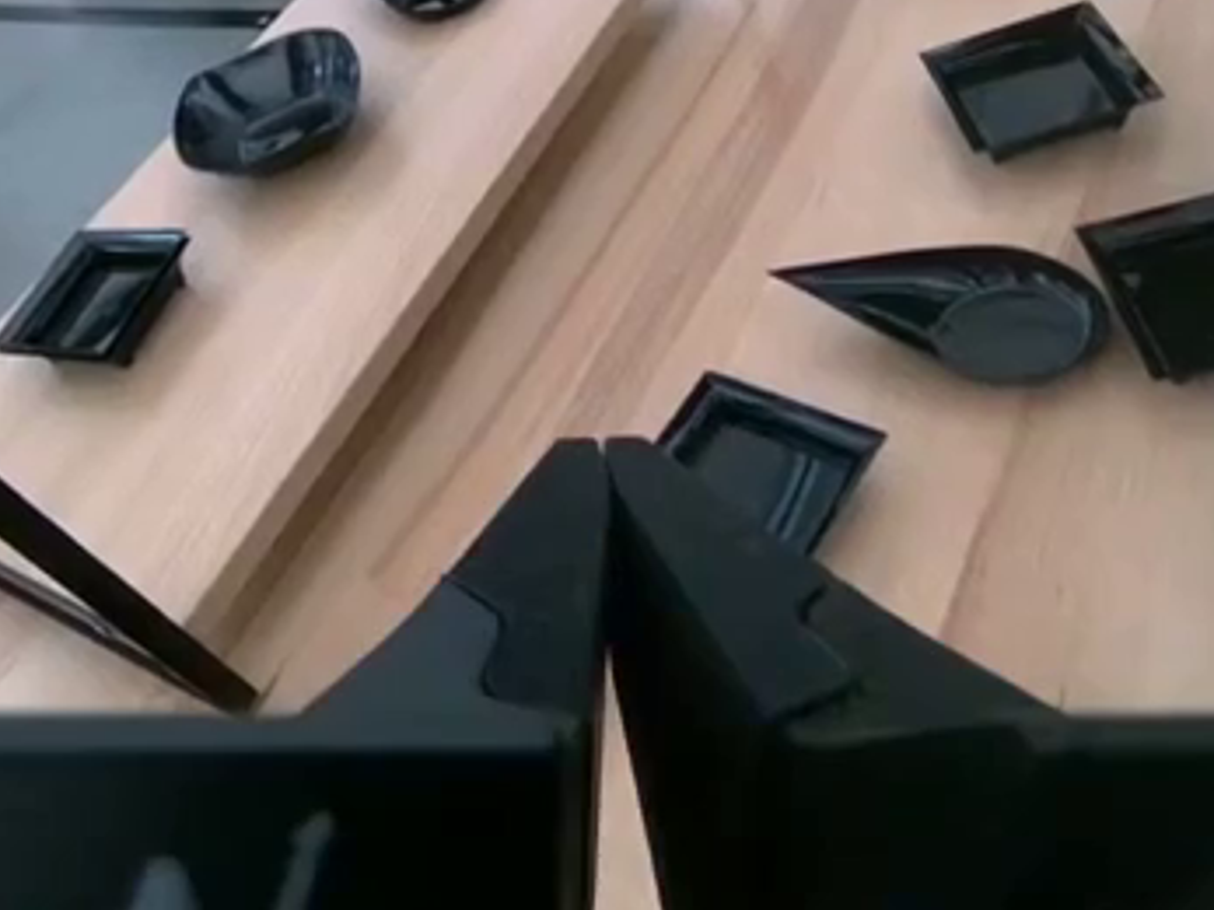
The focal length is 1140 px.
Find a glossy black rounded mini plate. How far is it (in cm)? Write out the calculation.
Location: (267, 110)
Opposite edges: (181, 150), (358, 67)
Span in pixels = sqrt((358 - 181)**2 + (150 - 67)**2) = 195 px
Actual span ~ 8.6 cm
Depth = focal length * actual span / span in pixels = 1140 * 8.6 / 195 = 50.3 cm
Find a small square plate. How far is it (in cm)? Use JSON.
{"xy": [1044, 82], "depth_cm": 40.9}
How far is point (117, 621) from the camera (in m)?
0.324
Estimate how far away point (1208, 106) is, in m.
0.383
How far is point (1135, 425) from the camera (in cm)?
31.7
